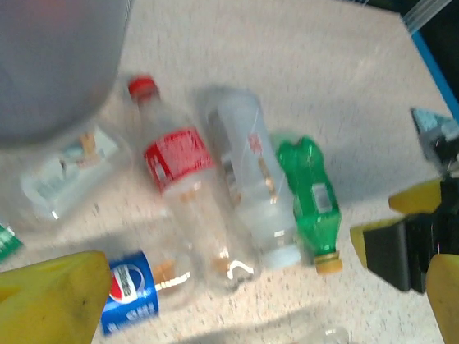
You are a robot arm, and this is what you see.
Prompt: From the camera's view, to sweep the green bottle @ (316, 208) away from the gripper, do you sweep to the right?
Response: yes

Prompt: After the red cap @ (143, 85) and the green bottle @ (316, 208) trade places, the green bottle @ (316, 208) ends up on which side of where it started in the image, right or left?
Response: left

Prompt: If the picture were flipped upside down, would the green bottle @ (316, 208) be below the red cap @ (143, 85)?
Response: no

